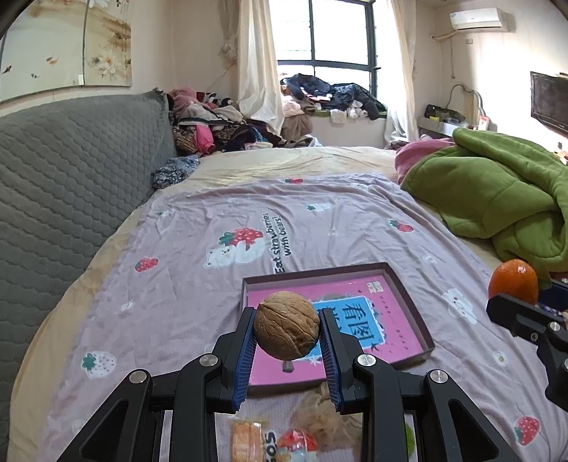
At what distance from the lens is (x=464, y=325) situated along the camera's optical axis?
0.328 metres

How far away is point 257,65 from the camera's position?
2.012 m

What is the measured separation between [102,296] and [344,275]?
0.561m

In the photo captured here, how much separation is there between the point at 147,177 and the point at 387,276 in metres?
1.185

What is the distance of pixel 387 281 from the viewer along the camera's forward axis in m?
0.453

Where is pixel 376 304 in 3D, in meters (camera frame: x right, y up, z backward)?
(0.171, -0.134, -0.409)

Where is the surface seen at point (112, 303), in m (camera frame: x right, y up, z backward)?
(-0.390, -0.152, -0.422)

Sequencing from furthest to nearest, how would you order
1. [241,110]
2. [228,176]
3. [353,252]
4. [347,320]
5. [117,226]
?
[241,110] → [228,176] → [117,226] → [353,252] → [347,320]

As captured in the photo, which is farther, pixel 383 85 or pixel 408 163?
pixel 383 85

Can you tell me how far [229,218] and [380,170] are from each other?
801 millimetres

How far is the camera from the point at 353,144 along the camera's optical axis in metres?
2.721

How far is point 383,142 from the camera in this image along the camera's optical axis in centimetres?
272.2

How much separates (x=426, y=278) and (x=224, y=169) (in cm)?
111.3

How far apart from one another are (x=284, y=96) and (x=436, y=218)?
2381 mm

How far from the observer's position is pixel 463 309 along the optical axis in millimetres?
360

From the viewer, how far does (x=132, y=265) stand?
1.755 ft

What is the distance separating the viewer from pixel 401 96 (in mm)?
2257

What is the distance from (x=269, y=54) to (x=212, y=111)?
93.9 centimetres

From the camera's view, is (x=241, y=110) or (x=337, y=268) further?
(x=241, y=110)

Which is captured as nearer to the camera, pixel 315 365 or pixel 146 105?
pixel 315 365

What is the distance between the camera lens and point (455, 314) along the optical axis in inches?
13.95

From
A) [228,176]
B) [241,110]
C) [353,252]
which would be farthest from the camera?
[241,110]

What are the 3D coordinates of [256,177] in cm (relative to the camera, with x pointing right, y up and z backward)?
(-12.5, 24.1, -107.2)
